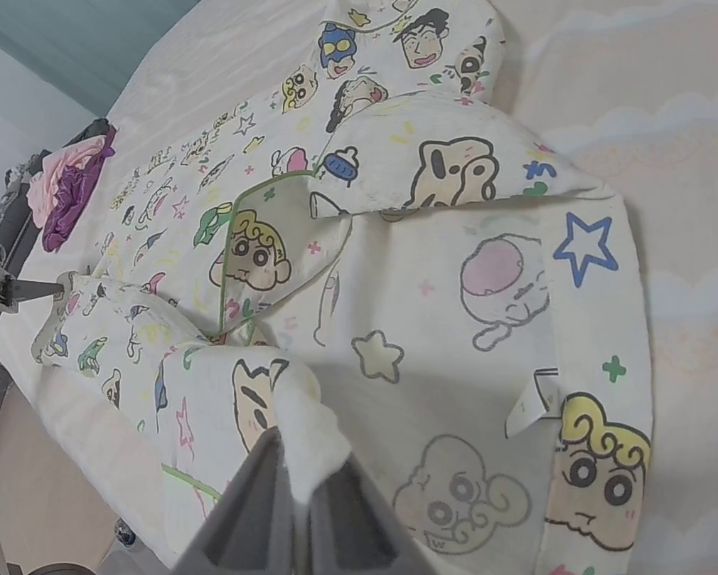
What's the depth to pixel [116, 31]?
1448 millimetres

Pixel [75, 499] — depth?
1091 millimetres

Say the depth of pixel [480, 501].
118 millimetres

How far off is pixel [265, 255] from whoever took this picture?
203 millimetres

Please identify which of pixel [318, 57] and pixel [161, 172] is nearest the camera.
pixel [318, 57]

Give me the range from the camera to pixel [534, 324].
130 millimetres

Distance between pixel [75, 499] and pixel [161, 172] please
1474 millimetres

